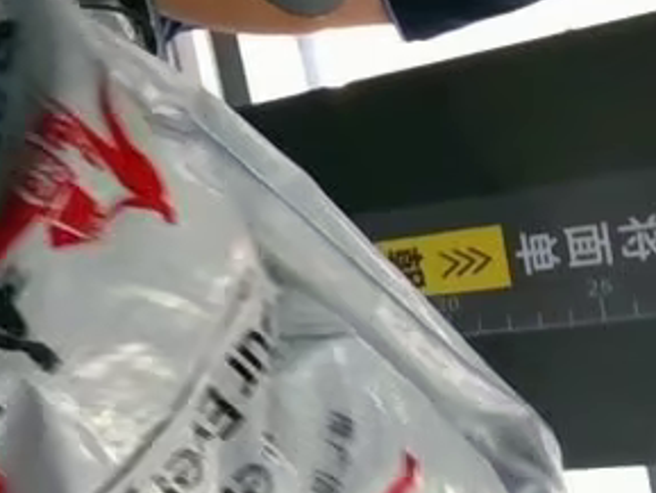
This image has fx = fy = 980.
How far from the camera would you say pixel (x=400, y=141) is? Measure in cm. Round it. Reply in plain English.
Pixel (x=400, y=141) sits 33 centimetres from the camera.
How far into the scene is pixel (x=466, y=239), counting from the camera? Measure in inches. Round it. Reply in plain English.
From the lens, pixel (x=466, y=239) is about 13 inches away.
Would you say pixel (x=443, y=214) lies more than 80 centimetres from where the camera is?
Nope
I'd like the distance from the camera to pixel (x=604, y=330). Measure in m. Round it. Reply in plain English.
Pixel (x=604, y=330) sits 0.33 metres from the camera.
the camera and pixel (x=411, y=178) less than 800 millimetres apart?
Yep
